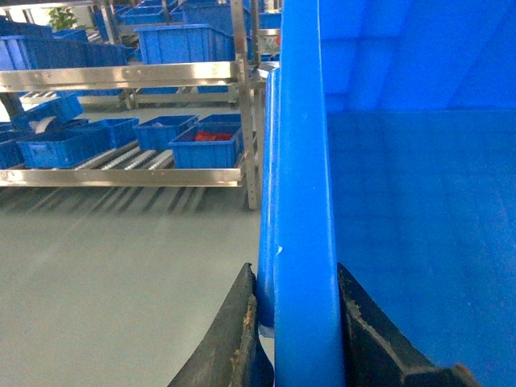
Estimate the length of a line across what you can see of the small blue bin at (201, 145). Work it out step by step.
Actual size ≈ 39.8 cm
Edge pixels: (169, 145), (242, 145)
Size in pixels = 242 - 169 = 73 px
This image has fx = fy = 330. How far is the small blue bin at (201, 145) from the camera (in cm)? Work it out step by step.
Depth = focal length * actual size / size in pixels = 330 * 39.8 / 73 = 179.9 cm
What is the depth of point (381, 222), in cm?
25.5
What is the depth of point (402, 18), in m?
0.21
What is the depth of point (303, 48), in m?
0.12
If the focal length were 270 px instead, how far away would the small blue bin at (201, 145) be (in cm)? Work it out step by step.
Depth = focal length * actual size / size in pixels = 270 * 39.8 / 73 = 147.2 cm
